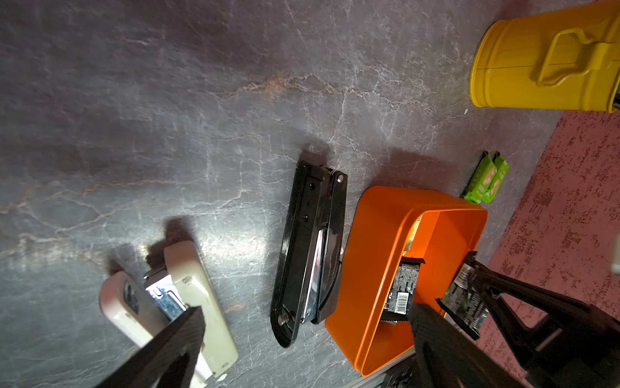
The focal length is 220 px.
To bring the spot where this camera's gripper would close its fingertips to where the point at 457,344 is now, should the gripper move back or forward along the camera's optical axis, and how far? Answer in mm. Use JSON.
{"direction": "back", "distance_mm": 26}

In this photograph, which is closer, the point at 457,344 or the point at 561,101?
the point at 457,344

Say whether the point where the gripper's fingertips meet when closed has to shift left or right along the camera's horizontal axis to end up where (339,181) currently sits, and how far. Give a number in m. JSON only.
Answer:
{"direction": "right", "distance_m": 0.025}

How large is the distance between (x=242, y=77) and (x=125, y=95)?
0.198 feet

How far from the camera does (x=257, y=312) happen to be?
20.2 centimetres

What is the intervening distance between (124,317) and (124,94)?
0.107 metres

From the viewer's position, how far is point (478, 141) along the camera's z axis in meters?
0.334

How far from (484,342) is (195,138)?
896 millimetres

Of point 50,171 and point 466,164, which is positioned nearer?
point 50,171

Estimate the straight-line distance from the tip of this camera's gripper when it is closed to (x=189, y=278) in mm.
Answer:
75

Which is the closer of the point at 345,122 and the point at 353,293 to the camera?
the point at 345,122

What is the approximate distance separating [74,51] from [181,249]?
0.101 m

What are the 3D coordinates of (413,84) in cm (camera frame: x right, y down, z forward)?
(10.6, -10.1, 21.8)

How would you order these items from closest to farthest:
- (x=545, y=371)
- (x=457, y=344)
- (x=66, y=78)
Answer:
(x=457, y=344), (x=66, y=78), (x=545, y=371)

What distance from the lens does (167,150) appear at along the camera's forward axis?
12.6 cm

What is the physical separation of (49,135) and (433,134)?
32.0 centimetres

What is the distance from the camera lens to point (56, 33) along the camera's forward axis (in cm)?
9.2

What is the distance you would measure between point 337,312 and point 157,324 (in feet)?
0.585

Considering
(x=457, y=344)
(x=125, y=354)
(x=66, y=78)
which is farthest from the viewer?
(x=125, y=354)

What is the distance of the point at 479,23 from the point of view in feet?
0.800

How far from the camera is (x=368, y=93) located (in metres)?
0.190

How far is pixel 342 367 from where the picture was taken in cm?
32.8

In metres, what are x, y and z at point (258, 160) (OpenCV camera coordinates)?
(-0.035, -0.022, 0.156)

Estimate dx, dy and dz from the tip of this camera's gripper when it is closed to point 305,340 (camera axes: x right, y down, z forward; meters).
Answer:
(-0.003, 0.112, 0.161)

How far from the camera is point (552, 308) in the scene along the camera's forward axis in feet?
0.612

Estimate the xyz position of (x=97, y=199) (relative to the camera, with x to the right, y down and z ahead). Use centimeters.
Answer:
(-11.2, 0.3, 11.6)

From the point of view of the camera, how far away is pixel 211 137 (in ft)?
0.445
